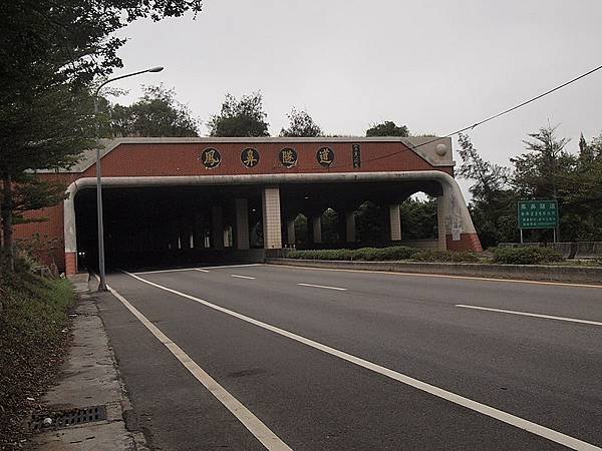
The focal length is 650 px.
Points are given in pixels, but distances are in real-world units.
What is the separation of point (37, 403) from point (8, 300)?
607cm

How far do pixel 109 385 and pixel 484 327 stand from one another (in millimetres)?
5781

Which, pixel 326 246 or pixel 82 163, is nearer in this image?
pixel 82 163

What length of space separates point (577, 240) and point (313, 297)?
36437mm

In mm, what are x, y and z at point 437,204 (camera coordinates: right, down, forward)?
(10736, -1612, 50656)

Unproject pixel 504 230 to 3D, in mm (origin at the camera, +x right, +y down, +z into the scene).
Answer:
(17911, 398, 56969)

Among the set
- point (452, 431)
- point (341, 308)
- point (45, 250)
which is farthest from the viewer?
point (45, 250)

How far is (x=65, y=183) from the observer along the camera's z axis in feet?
75.4

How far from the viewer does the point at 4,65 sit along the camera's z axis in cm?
630

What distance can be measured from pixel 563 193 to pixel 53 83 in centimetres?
4211

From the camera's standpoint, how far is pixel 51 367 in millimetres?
9359

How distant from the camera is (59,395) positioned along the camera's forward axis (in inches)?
303

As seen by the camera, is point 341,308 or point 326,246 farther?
point 326,246

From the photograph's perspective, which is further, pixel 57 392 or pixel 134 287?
pixel 134 287

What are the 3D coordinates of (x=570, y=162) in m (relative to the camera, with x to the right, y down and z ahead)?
(21.03, -4.89, 50.44)

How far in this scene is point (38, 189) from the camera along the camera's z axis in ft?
62.8

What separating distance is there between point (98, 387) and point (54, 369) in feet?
5.23

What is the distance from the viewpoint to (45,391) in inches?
311

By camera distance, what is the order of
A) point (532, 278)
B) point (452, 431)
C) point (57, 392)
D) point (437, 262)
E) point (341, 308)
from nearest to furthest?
point (452, 431) < point (57, 392) < point (341, 308) < point (532, 278) < point (437, 262)

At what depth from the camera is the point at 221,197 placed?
56406 mm

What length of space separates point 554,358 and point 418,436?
3211mm

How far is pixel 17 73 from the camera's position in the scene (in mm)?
6777

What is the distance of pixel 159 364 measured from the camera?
9398 millimetres
